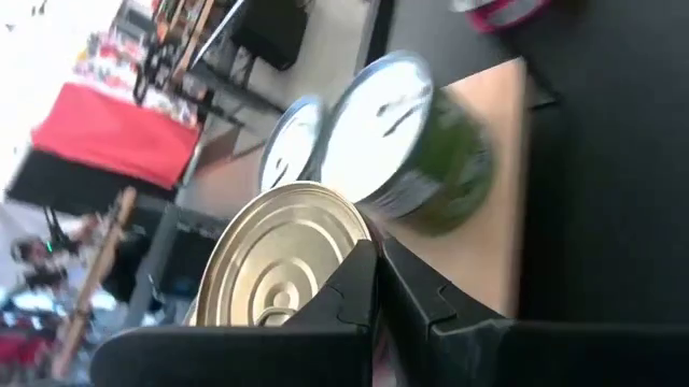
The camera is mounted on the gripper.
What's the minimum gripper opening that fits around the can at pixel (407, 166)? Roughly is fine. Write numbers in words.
sixty-six millimetres

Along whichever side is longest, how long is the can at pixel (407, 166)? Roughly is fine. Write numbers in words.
one hundred six millimetres

